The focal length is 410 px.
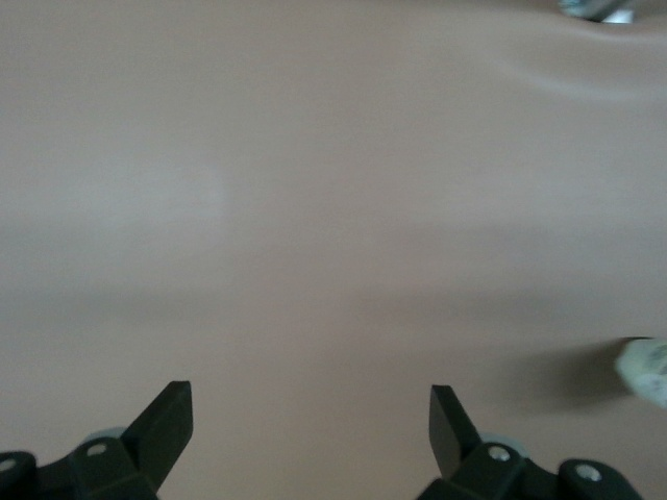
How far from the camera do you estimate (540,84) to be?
469 millimetres

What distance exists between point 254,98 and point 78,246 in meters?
0.270

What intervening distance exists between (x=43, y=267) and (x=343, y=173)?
371mm

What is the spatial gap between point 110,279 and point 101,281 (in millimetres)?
12

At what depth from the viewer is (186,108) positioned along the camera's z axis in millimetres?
461

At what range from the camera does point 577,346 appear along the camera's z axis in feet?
1.637

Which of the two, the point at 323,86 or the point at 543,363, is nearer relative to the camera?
the point at 323,86

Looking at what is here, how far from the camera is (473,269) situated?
487mm

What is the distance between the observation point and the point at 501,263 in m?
0.487

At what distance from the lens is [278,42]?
0.457 m

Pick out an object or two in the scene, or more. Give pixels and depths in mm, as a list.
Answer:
- can (646, 369): 449 mm

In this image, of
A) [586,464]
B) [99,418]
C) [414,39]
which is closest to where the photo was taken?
[586,464]

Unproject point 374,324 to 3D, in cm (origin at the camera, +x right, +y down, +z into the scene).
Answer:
(4.6, 8.5, 48.9)

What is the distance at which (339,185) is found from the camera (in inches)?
18.63

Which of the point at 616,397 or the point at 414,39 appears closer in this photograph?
the point at 414,39

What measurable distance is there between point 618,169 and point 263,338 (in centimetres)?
47.3

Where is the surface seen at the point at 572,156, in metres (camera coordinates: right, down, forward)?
(0.281, -0.117, 0.478)

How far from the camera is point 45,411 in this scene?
0.488m
